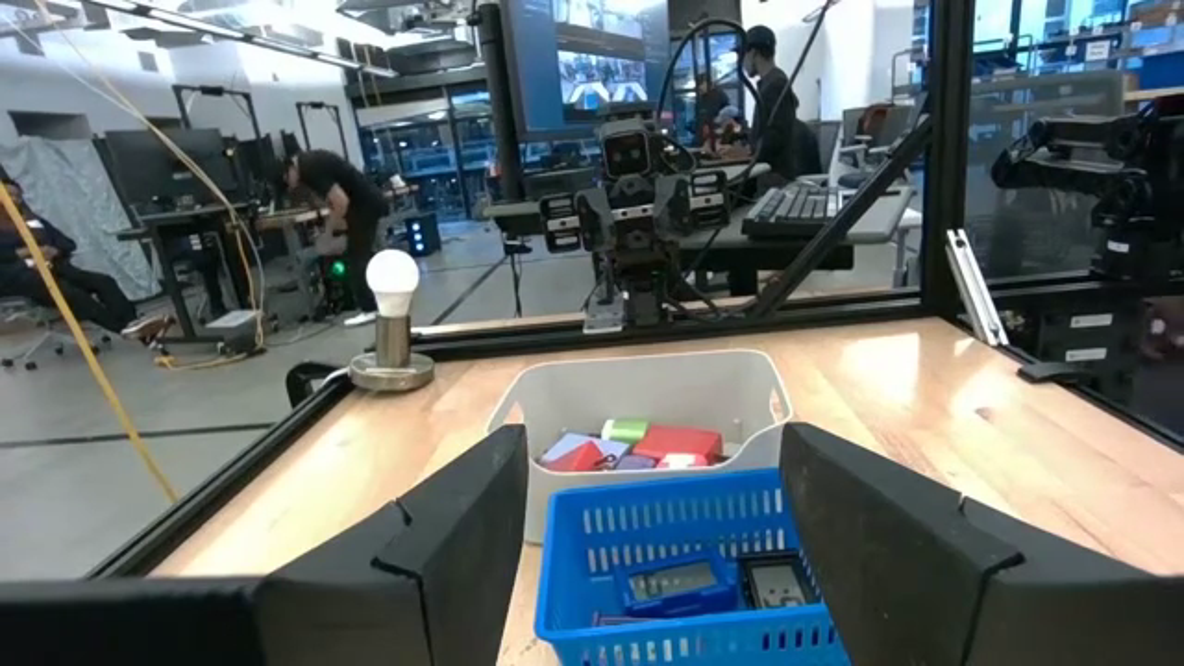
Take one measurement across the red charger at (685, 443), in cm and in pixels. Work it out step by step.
True span ≈ 6.1 cm
Edges: (639, 443), (722, 443)
Span in pixels = 722 − 639 = 83 px
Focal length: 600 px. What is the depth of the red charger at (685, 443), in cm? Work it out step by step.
Distance from the camera = focal length × true span ÷ span in pixels = 600 × 6.1 ÷ 83 = 44.1 cm
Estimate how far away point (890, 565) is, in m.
0.073
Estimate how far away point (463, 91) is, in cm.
474.7
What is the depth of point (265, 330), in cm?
416.2
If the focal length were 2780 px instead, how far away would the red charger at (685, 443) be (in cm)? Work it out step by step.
Distance from the camera = focal length × true span ÷ span in pixels = 2780 × 6.1 ÷ 83 = 204.3 cm
